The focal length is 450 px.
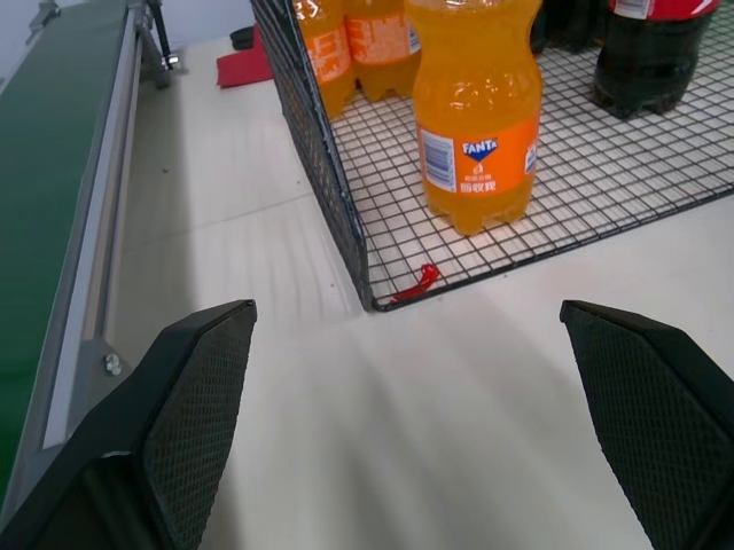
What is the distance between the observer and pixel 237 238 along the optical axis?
0.976 ft

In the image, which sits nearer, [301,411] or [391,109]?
[301,411]

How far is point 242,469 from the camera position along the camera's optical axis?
189mm

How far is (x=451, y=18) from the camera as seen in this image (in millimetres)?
189

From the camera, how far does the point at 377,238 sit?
27.6 cm

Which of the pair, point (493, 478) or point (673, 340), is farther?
point (493, 478)

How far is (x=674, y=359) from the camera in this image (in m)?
0.070

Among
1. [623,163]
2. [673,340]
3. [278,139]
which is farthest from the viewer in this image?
[278,139]

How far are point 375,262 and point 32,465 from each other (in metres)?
0.180

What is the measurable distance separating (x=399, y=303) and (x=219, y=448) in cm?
16.3

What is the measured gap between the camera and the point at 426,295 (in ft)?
0.783

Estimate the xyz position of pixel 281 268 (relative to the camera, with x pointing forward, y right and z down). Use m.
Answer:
(0.270, -0.051, -0.004)

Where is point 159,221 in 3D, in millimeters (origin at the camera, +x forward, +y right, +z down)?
(324, -148, -38)

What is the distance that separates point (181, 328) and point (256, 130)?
34.5 centimetres

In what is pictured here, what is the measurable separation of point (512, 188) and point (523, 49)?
0.216 feet

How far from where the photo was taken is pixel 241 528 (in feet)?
0.565

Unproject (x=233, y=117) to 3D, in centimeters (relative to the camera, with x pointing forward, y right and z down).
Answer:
(41.4, -12.2, -14.4)

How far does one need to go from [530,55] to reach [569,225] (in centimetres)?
9.7

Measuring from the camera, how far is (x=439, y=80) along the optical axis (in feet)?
0.687

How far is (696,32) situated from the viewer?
10.70 inches

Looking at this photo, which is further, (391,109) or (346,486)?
(391,109)

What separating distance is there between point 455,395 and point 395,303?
2.37 inches

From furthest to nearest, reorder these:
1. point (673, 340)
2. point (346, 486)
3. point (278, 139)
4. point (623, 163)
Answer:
point (278, 139), point (623, 163), point (346, 486), point (673, 340)
